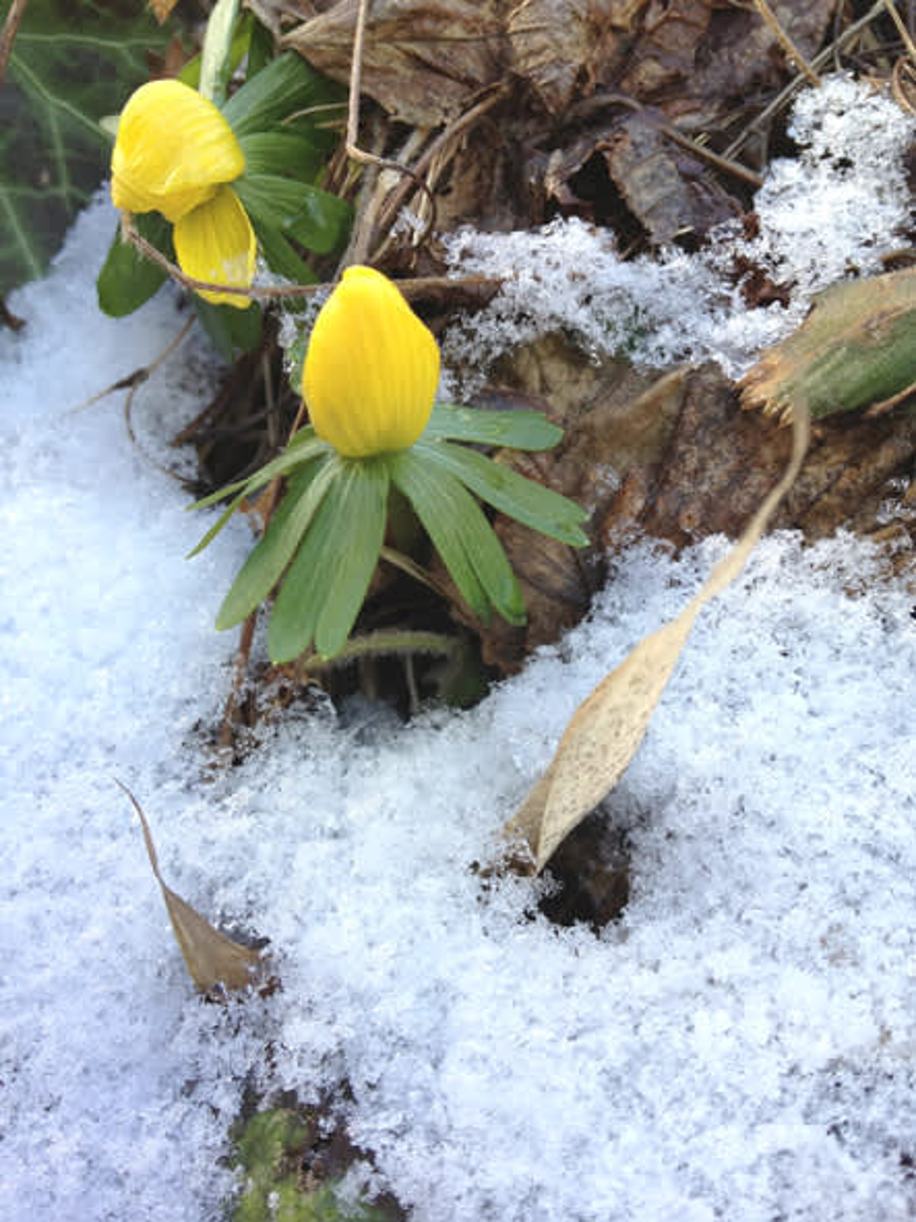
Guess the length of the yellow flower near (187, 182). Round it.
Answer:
Approx. 0.03 metres.
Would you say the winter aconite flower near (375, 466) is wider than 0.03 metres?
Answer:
Yes.
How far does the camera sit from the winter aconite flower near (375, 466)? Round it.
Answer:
Approx. 0.20 metres.
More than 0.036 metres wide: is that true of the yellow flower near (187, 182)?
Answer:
No.
